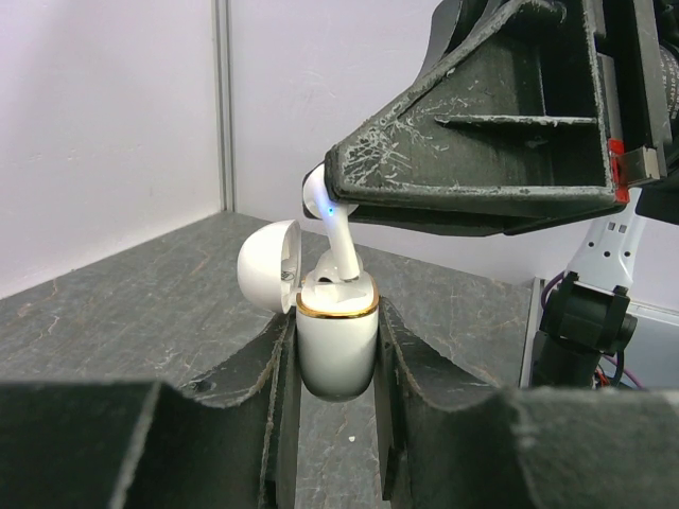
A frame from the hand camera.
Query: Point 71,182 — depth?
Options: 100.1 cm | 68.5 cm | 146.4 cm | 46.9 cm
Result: 68.5 cm
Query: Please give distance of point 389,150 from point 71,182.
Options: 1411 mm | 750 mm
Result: 750 mm
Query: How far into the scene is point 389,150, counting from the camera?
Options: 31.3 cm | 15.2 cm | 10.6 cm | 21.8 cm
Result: 10.6 cm
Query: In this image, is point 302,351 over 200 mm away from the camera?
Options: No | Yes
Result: No
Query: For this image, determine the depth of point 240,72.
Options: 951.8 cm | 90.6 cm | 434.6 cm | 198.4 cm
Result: 90.6 cm
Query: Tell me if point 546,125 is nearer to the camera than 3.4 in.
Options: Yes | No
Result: No
